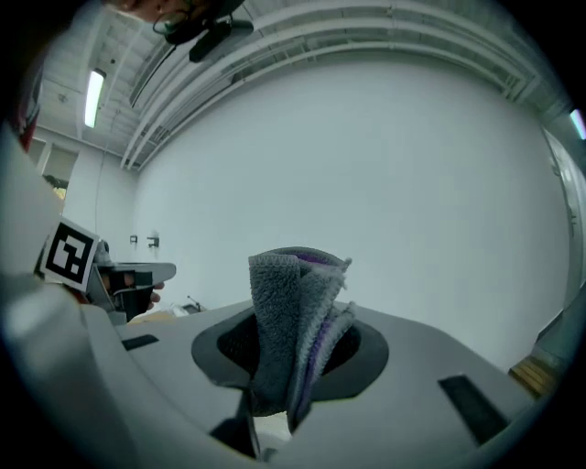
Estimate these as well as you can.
The depth of point (378, 129) is 538 mm.
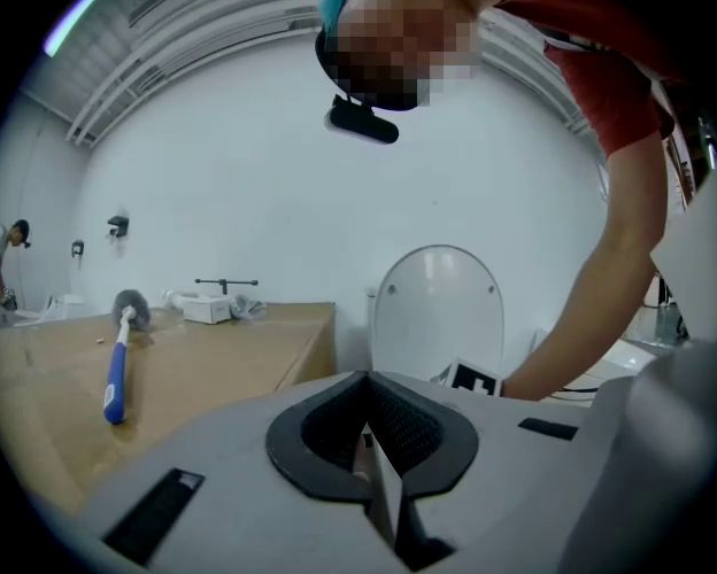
The depth of point (426, 161) is 589 mm.
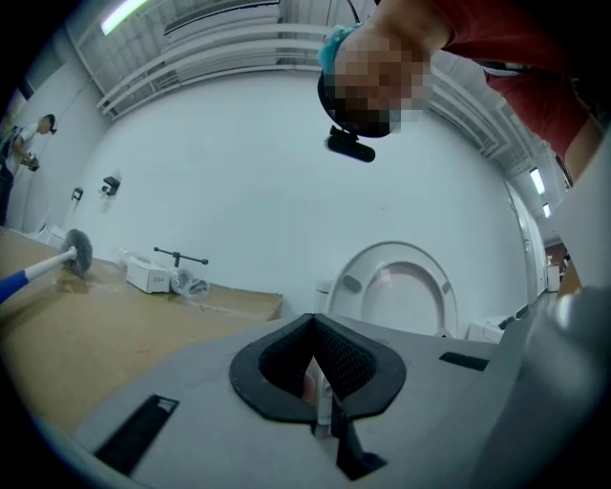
The depth of point (220, 230) is 496 mm.
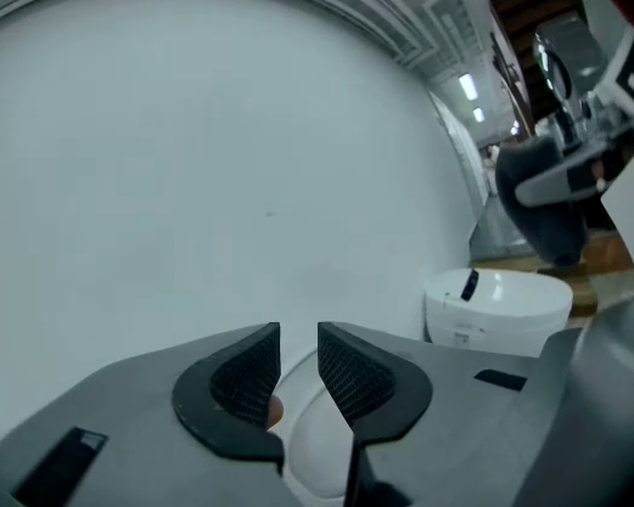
The depth of point (219, 175) is 372 mm.
